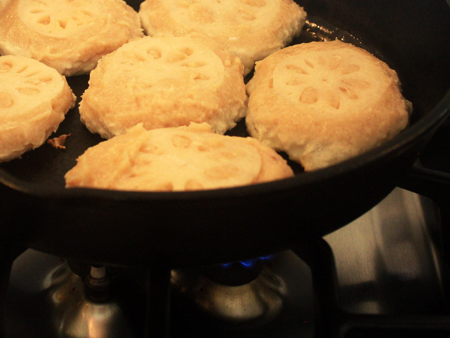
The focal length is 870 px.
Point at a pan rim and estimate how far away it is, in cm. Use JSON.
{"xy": [162, 198], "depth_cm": 34.0}
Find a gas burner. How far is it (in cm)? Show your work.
Pixel: (233, 291)
Edges: (171, 284), (284, 299)
Span in pixels = √((284 − 171)² + (299 − 284)²) = 114 px
True span ≈ 5.5 cm
Depth = focal length × true span ÷ span in pixels = 870 × 5.5 ÷ 114 = 42.0 cm
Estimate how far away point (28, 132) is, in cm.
46.3
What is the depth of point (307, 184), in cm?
34.6
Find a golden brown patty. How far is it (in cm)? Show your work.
Pixel: (176, 162)
Edges: (64, 176), (284, 160)
Span in pixels = √((284 − 64)² + (176 − 160)²) = 221 px
True span ≈ 10.5 cm
Depth = focal length × true span ÷ span in pixels = 870 × 10.5 ÷ 221 = 41.3 cm
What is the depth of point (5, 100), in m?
0.476
